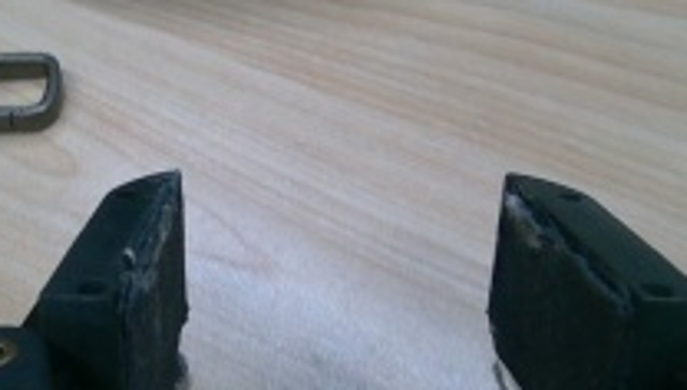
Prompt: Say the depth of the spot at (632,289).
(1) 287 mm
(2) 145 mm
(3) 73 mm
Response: (3) 73 mm

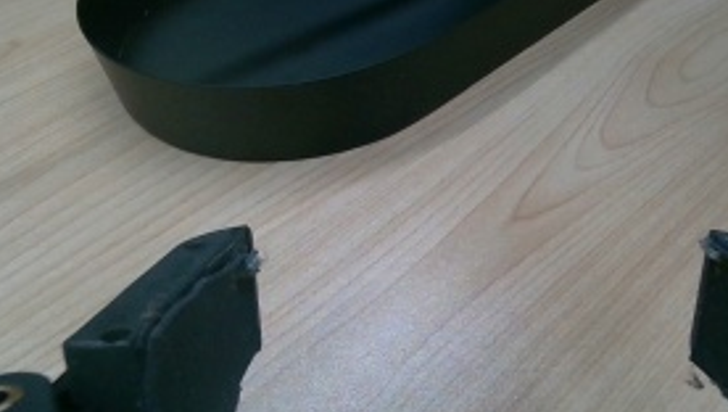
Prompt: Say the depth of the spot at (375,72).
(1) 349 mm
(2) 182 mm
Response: (2) 182 mm

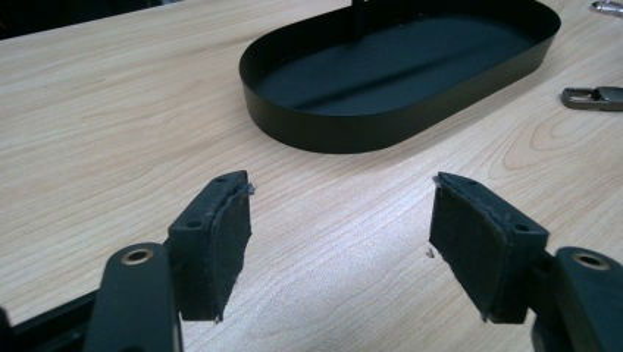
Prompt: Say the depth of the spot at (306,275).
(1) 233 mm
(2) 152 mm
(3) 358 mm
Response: (2) 152 mm

